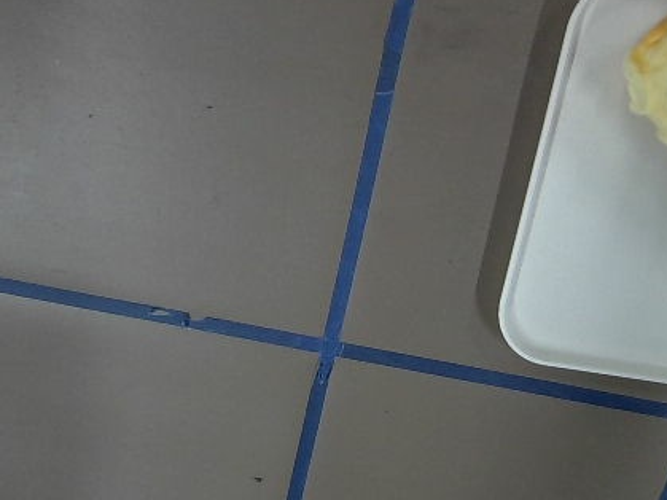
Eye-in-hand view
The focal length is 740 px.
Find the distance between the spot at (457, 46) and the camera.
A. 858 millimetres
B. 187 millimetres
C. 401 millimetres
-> C
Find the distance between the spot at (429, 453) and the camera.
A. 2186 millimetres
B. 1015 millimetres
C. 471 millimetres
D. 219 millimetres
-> C
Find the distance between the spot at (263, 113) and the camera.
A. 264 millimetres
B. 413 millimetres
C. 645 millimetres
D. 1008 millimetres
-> B
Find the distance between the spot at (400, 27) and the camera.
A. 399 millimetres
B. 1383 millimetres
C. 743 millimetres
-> A
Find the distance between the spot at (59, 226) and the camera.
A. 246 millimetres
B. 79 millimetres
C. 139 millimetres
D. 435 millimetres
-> D
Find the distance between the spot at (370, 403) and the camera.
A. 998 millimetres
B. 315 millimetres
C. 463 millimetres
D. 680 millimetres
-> C
